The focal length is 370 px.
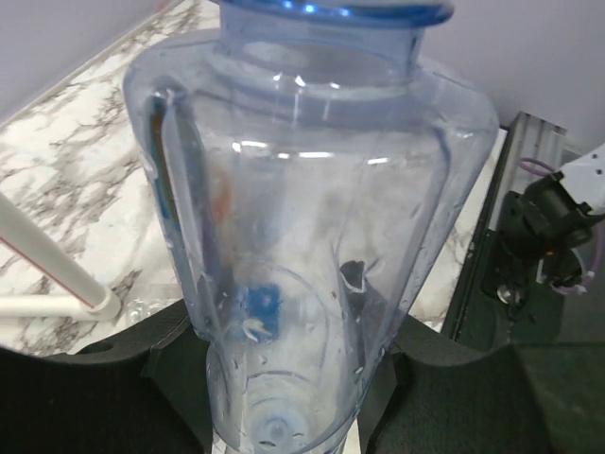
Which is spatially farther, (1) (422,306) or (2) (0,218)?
(1) (422,306)

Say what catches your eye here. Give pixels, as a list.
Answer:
- clear blue-tinted bottle [302,218]

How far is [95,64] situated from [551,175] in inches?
29.07

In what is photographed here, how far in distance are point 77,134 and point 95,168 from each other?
0.077m

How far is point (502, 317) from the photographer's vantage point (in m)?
0.503

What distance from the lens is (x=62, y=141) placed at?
1.842ft

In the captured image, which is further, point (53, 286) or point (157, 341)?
point (53, 286)

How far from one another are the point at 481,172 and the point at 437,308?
271 millimetres

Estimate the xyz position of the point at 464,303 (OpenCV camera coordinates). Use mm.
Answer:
(219, 98, 508)

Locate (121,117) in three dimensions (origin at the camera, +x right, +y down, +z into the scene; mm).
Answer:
(-299, -185, 597)

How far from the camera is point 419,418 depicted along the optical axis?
0.059 metres

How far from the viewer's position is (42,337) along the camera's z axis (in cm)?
42.3

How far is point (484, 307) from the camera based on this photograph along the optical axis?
50.7 centimetres

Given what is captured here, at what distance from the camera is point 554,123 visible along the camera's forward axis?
2.284ft

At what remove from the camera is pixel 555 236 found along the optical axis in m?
0.450

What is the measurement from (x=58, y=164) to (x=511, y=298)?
68.3 cm

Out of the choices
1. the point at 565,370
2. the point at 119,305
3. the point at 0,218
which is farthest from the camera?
the point at 119,305

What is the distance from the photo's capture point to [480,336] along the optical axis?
48.6 centimetres
